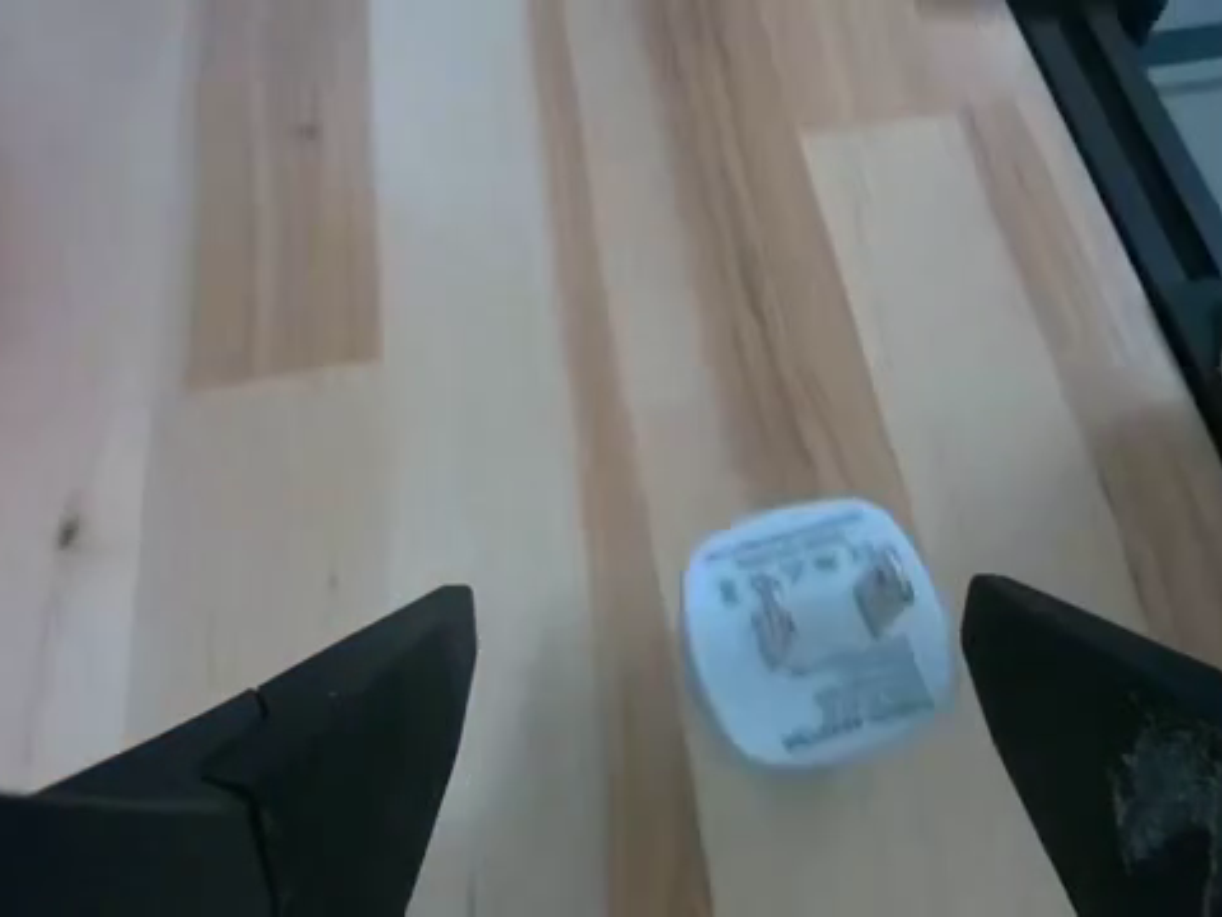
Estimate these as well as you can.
### Determine the physical width of the small white-topped teal charger block seen at x=815, y=627.
[A] 0.7 centimeters [B] 1.9 centimeters [C] 1.2 centimeters [D] 3.1 centimeters
D

